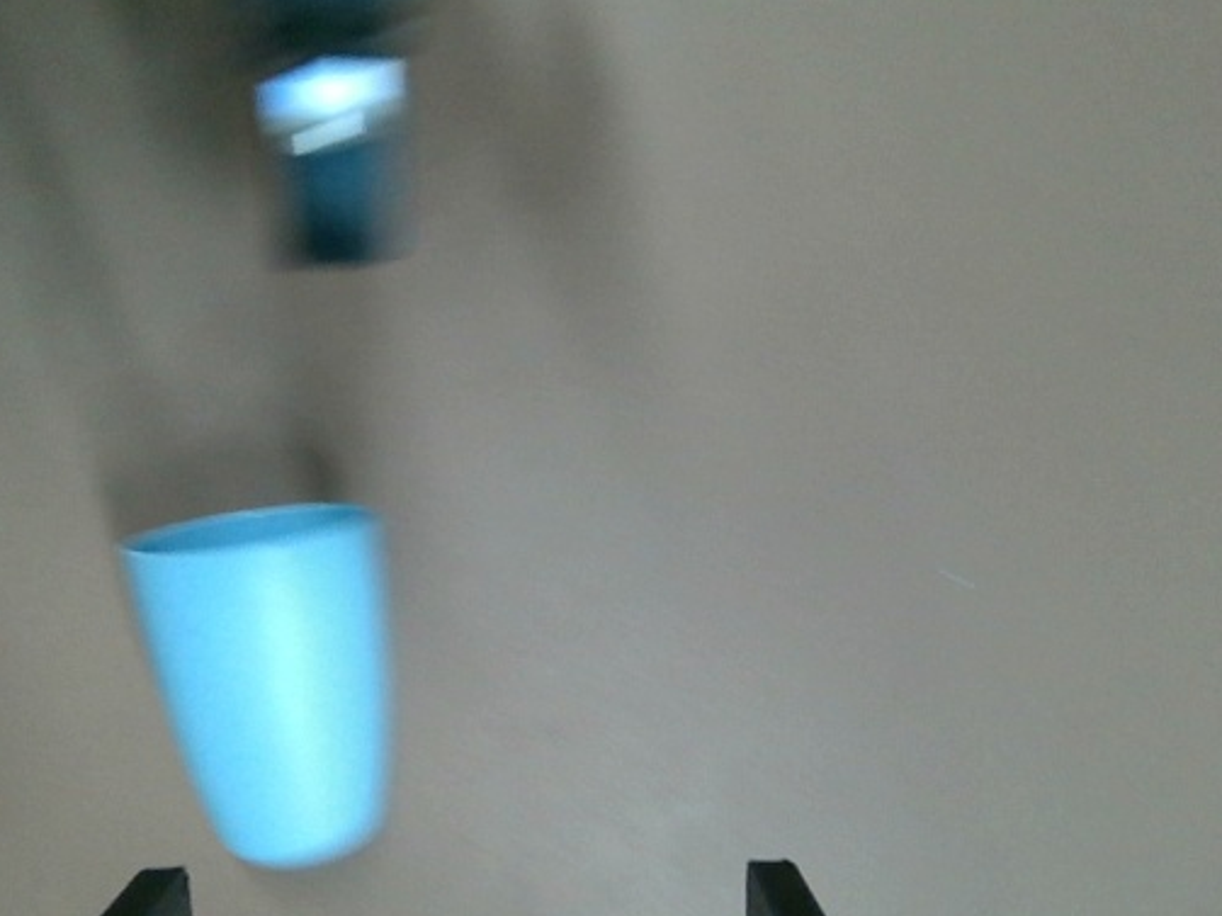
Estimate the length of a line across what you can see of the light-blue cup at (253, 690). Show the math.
Physical span ≈ 6.8 cm
Edge pixels: (165, 702), (387, 674)
Apparent span = sqrt((387 - 165)^2 + (702 - 674)^2) = 224 px
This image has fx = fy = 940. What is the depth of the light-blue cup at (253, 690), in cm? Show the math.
Depth = focal length * physical span / apparent span = 940 * 6.8 / 224 = 28.5 cm
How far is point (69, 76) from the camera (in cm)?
32.0
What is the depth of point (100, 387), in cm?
32.9
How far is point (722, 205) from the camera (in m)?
0.365
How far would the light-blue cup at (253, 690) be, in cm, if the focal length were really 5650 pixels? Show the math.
Depth = focal length * physical span / apparent span = 5650 * 6.8 / 224 = 171.5 cm
